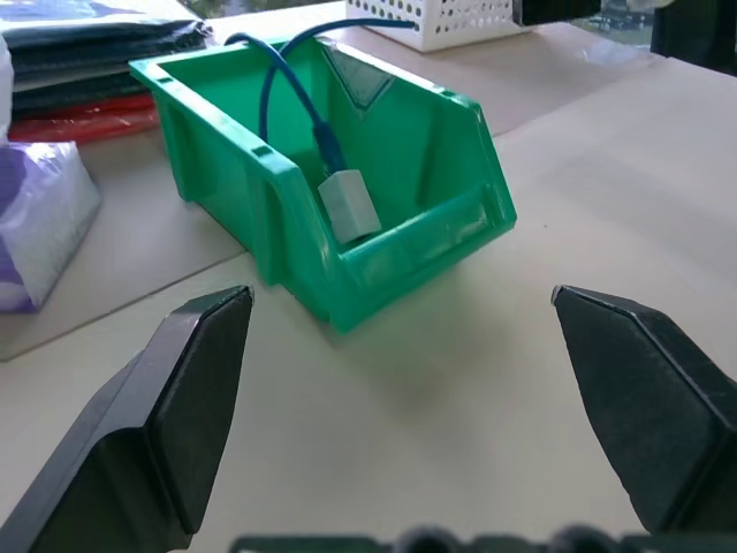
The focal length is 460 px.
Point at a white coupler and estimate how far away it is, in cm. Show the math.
Location: (348, 204)
Opposite edges: (335, 172), (360, 236)
Size in pixels = √((360 - 335)² + (236 - 172)²) = 69 px
Actual size ≈ 3.8 cm
Distance = focal length · actual size / size in pixels = 460 · 3.8 / 69 = 25.3 cm
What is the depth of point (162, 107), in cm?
24.2
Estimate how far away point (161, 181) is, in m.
0.293
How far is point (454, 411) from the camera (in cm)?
19.2
